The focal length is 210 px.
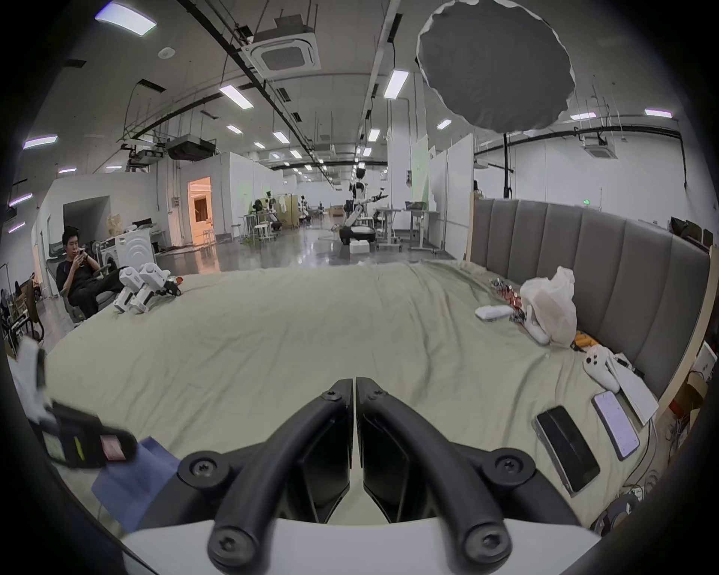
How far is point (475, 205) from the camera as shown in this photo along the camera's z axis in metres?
0.95

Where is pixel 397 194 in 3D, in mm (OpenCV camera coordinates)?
(983, -2484, 5211)

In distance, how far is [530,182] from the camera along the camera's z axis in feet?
16.54

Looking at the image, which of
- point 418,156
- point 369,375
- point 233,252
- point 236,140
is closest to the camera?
point 369,375

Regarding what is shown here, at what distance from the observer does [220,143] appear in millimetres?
4939

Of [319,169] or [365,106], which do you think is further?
[319,169]

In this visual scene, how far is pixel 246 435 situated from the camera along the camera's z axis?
0.739ft

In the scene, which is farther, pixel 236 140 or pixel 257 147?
pixel 257 147

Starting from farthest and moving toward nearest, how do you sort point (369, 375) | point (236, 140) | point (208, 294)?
point (236, 140)
point (208, 294)
point (369, 375)

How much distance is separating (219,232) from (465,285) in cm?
714.0

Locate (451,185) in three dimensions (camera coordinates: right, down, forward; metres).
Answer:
(1.381, -1.545, 2.785)

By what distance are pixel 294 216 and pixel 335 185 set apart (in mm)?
1682

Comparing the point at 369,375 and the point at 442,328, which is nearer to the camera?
the point at 369,375

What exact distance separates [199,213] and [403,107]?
23.382ft

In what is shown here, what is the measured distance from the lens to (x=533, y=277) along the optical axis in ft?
2.04

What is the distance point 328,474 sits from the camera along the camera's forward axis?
0.07m

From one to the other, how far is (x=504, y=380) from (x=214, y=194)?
7627 mm

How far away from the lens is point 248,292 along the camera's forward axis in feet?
2.34

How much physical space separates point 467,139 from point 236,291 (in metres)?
2.92

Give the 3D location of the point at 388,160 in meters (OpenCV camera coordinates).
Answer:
(0.787, -3.465, 5.073)

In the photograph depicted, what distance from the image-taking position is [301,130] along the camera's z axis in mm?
6080

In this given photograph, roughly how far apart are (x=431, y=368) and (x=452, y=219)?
3038 millimetres

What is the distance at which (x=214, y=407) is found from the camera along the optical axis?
0.847 feet
